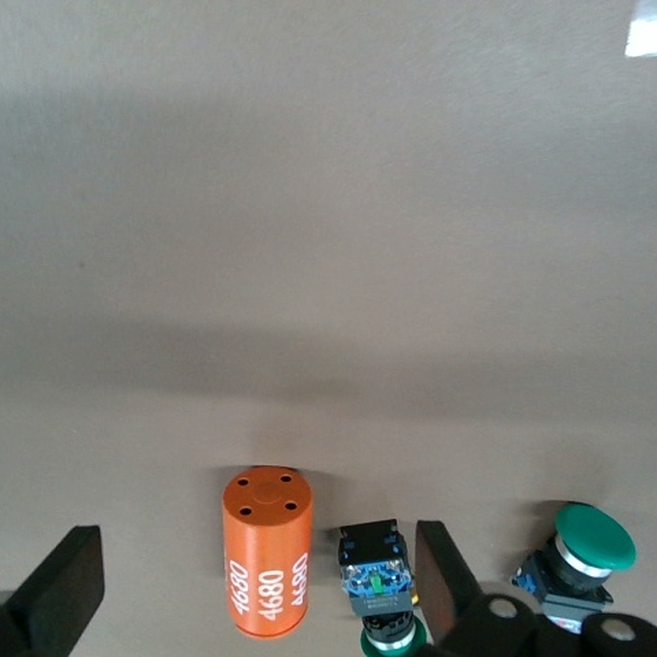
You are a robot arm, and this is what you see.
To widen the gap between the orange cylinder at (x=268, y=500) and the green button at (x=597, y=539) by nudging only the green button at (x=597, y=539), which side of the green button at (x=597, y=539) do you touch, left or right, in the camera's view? left
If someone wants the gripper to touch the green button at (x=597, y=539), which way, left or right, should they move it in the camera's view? right
